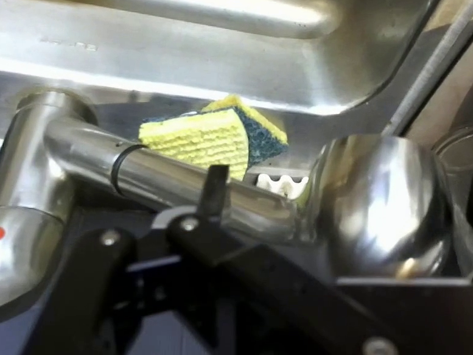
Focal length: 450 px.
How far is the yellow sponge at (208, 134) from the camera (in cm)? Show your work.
Real size ≈ 6.4 cm
Opposite edges: (162, 120), (249, 148)
Apparent size = √((249 - 162)² + (148 - 120)²) = 91 px
Distance from the camera = focal length · real size / apparent size = 450 · 6.4 / 91 = 31.6 cm
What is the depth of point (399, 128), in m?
0.369
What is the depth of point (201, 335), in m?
0.107
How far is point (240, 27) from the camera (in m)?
0.403
